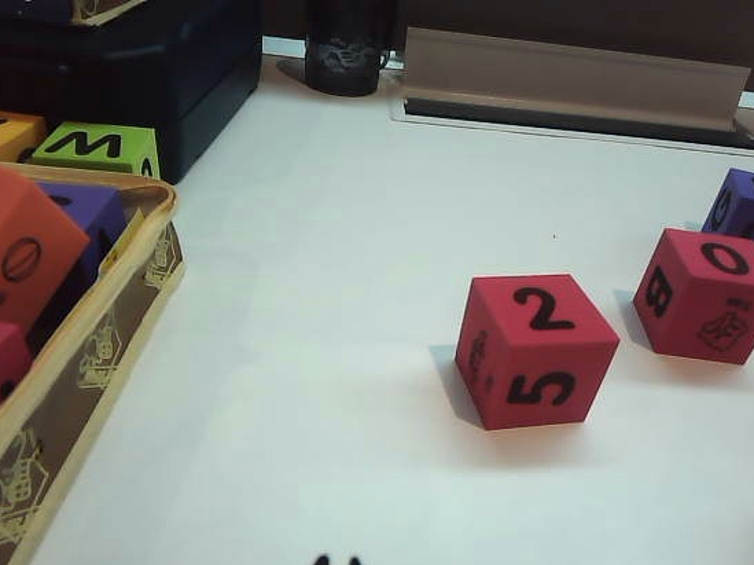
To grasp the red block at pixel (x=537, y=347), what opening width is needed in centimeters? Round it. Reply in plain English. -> I'd say 8cm.
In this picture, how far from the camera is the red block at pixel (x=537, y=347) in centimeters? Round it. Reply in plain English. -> The red block at pixel (x=537, y=347) sits about 25cm away.
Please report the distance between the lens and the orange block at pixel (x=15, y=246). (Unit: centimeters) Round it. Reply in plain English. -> About 23cm.
